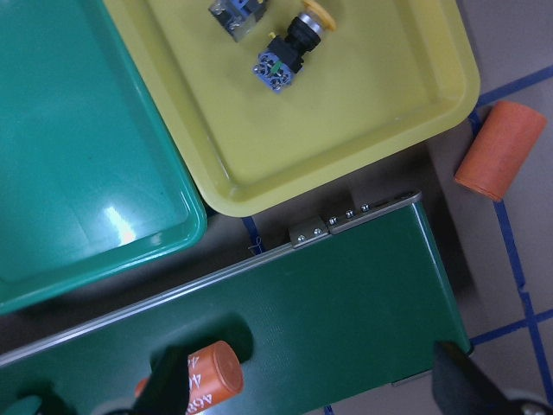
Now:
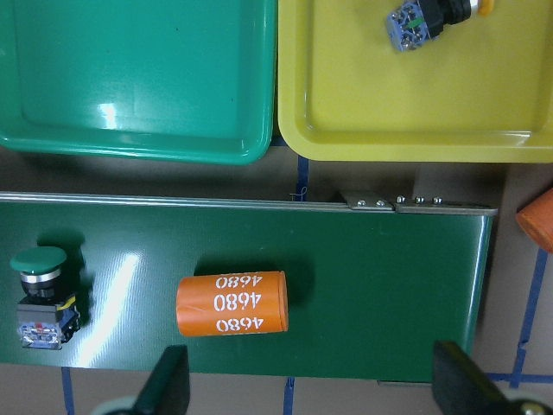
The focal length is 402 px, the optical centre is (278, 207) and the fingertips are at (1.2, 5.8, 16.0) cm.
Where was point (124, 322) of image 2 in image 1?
out of view
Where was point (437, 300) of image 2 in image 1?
[410, 296]
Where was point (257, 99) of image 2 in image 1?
[178, 185]
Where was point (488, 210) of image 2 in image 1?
[414, 197]
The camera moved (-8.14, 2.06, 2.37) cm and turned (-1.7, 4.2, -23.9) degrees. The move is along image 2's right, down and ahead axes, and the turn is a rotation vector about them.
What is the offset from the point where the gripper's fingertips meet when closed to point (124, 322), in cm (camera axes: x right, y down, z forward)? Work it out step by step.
In image 1: out of view, so can't triangulate
Depth by eye ≈ 34.1 cm
Right of the camera = (x − centre x) × depth ÷ focal length = (124 − 278) × 34.1 ÷ 402 = -13.1 cm
Down from the camera = (y − centre y) × depth ÷ focal length = (322 − 207) × 34.1 ÷ 402 = 9.8 cm
From the fingertips = (right, down, depth) − fingertips = (-13.1, 9.8, 34.1) − (1.2, 5.8, 16.0) = (-14.3, 4.0, 18.1) cm
Between the fingers? no
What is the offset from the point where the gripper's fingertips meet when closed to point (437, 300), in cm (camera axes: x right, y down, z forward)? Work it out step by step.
In image 1: (410, 296)
Lens distortion: small
With the camera's turn undone = (410, 296) rotated by (1.7, -4.2, 23.9) degrees = (335, 321)
Shift in x = 335 − 437 = -102 px
Pixels from centre = 335 − 278 = 57 px
Depth = (focal length × move right − pixels from centre × move ahead) ÷ shift = (402 × (-8.14) − 57 × 2.37) ÷ (-102) = (-3272.28 − 135.09) ÷ (-102) = -3407.37 ÷ (-102) = 33.4 cm
Right of the camera = (x − centre x) × depth ÷ focal length = (437 − 278) × 33.4 ÷ 402 = 13.2 cm
Down from the camera = (y − centre y) × depth ÷ focal length = (300 − 207) × 33.4 ÷ 402 = 7.7 cm
From the fingertips = (right, down, depth) − fingertips = (13.2, 7.7, 33.4) − (1.2, 5.8, 16.0) = (12.0, 1.9, 17.4) cm
Between the fingers? no
